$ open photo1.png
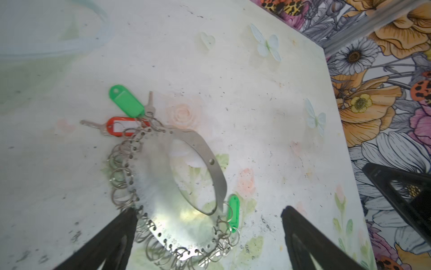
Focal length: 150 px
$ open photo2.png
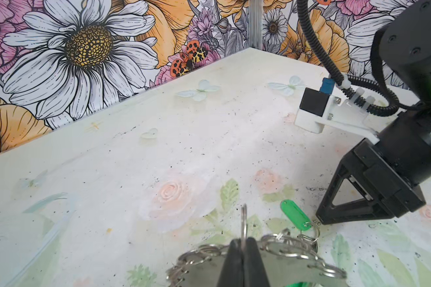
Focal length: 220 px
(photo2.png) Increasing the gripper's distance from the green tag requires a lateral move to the left.
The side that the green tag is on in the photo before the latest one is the left.
